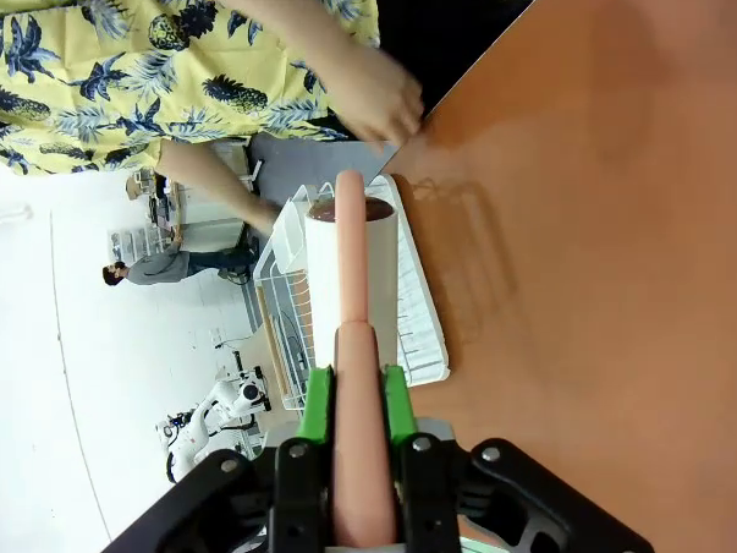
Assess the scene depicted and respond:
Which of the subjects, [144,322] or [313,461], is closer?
[313,461]

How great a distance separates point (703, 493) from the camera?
0.876 ft

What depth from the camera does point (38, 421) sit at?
3.817 m

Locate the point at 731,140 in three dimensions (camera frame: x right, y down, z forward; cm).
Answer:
(26.2, -10.1, 23.0)

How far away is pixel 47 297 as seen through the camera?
14.051ft

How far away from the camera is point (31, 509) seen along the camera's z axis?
339.0cm

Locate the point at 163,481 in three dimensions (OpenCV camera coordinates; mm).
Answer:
(-2364, 2338, 4311)

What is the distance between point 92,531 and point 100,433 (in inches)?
46.95

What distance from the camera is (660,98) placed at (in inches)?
10.89

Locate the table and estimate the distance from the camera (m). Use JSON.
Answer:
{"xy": [586, 235], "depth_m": 0.371}

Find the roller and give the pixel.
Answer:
(353, 270)

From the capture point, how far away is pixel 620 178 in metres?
0.328

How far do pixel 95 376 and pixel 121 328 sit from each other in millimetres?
660

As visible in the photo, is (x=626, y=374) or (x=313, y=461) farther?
(x=626, y=374)

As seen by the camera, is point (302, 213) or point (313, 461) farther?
point (302, 213)

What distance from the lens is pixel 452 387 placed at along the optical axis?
0.593 m

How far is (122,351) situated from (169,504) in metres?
5.397

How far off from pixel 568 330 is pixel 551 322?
0.079ft

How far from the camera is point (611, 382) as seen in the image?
1.185 feet
